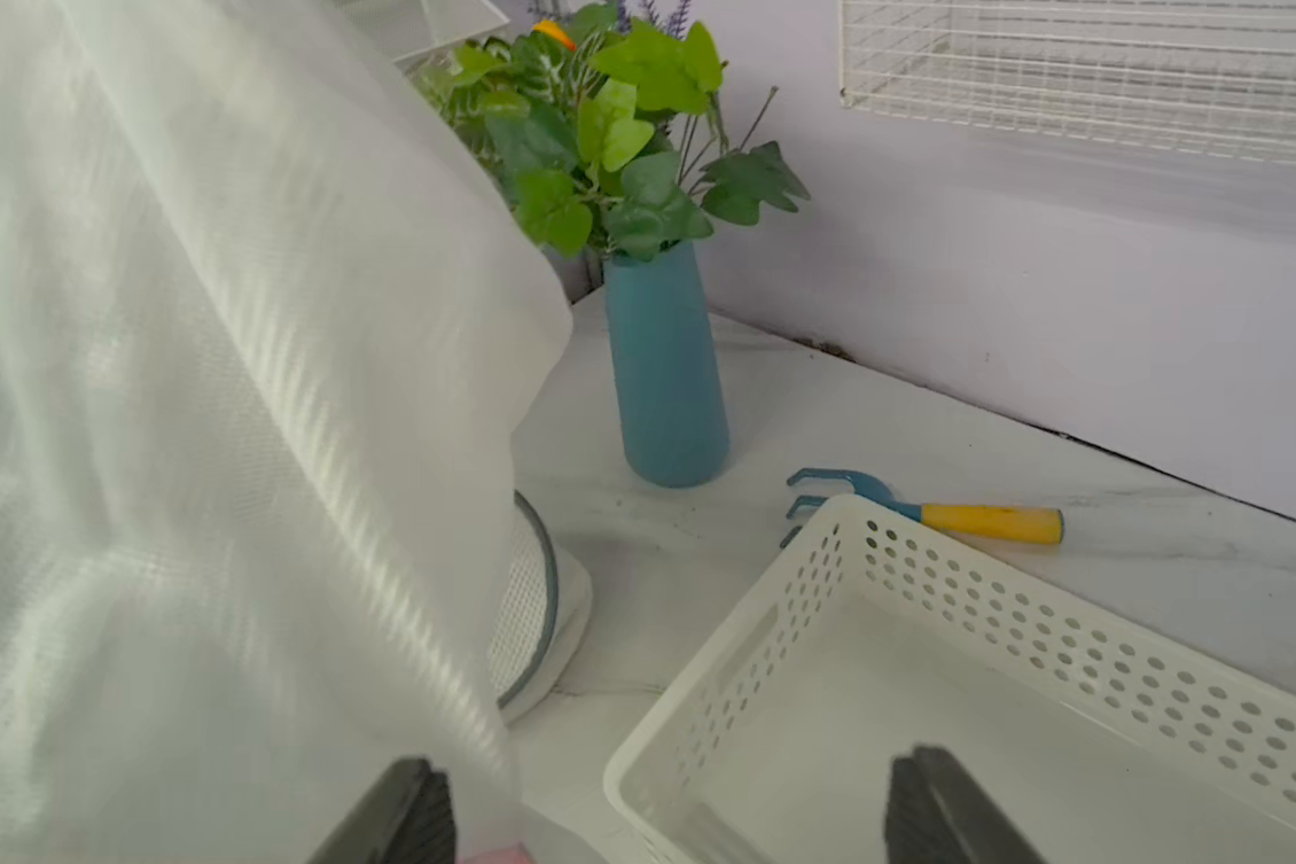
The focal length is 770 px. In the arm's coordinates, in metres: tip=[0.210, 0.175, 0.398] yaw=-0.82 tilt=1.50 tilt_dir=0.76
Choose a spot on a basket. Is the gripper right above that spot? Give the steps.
Basket: at (1119, 636)
Spot straight below the gripper: below the picture
Offset right in the picture ≈ 0.225 m
Offset up in the picture ≈ 0.250 m
Picture right, in the arm's axes = (cos(yaw), sin(yaw)) = (cos(-0.82), sin(-0.82)) = (0.682, -0.731)
Picture up, in the arm's axes = (-sin(yaw), cos(yaw)) = (0.731, 0.682)
Move = offset right * picture right + offset up * picture up = 0.225 * (0.682, -0.731) + 0.250 * (0.731, 0.682) = (0.336, 0.006) m
New position = tip + move = (0.210, 0.175) + (0.336, 0.006) = (0.546, 0.181) m
Length of the move = sqrt(0.336^2 + 0.006^2) = 0.336 m
Lined up (within 0.02 m)? 0.336 >= 0.02, so no
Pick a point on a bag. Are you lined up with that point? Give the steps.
Bag: at (48, 336)
Spot straight below the gripper: below the picture
Offset right in the picture ≈ -0.094 m
Offset up in the picture ≈ 0.051 m
Picture right, in the arm's axes = (cos(yaw), sin(yaw)) = (cos(-0.82), sin(-0.82)) = (0.682, -0.731)
Picture up, in the arm's axes = (-sin(yaw), cos(yaw)) = (0.731, 0.682)
Move = offset right * picture right + offset up * picture up = -0.094 * (0.682, -0.731) + 0.051 * (0.731, 0.682) = (-0.027, 0.103) m
New position = tip + move = (0.210, 0.175) + (-0.027, 0.103) = (0.183, 0.278) m
Length of the move = sqrt((-0.027)^2 + 0.103^2) = 0.106 m
Lined up (within 0.02 m)? 0.106 >= 0.02, so no
